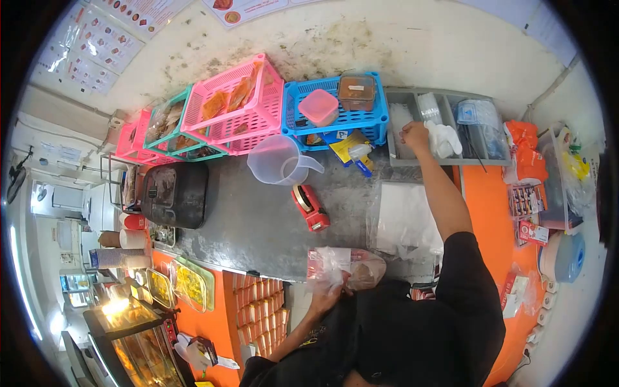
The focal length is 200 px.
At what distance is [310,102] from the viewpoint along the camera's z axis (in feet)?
1.69

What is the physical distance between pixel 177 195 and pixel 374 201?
993 millimetres

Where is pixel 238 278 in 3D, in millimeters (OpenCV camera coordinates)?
(-377, 421, 944)

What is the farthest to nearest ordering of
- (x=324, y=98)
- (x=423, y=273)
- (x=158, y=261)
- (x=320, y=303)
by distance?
1. (x=158, y=261)
2. (x=423, y=273)
3. (x=324, y=98)
4. (x=320, y=303)

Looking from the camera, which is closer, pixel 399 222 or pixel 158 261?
pixel 399 222

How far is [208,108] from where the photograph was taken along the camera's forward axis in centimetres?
51.4

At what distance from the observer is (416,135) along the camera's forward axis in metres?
0.48

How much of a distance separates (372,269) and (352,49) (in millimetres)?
602

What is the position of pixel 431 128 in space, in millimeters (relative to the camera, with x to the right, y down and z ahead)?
(380, -221, 506)

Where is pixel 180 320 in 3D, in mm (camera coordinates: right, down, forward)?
(-805, 756, 861)

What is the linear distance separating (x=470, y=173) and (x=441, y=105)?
25.7cm

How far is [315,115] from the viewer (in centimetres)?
51.0

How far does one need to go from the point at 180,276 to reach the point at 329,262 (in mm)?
835

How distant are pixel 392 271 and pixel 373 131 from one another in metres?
0.50

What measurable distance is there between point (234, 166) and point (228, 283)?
0.55 m

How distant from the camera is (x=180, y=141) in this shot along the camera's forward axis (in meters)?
0.77

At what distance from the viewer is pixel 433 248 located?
0.55 metres

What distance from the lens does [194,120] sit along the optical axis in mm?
557

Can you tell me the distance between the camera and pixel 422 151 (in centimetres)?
44.4

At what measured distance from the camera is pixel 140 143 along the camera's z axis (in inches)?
25.29

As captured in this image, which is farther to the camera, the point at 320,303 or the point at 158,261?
the point at 158,261

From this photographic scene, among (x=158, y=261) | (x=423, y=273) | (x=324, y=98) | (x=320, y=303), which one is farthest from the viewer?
(x=158, y=261)
